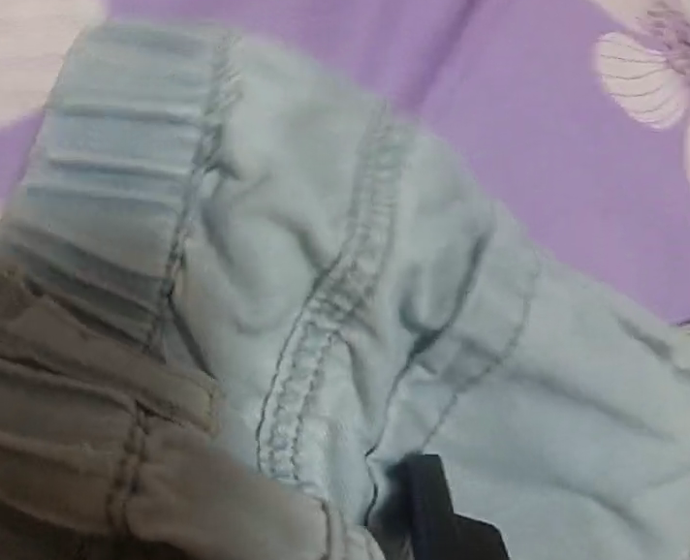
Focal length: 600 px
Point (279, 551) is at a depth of 79 mm.
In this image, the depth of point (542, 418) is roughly 153 mm.
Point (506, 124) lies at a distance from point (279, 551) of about 175 mm.
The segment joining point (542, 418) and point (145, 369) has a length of 106 mm.
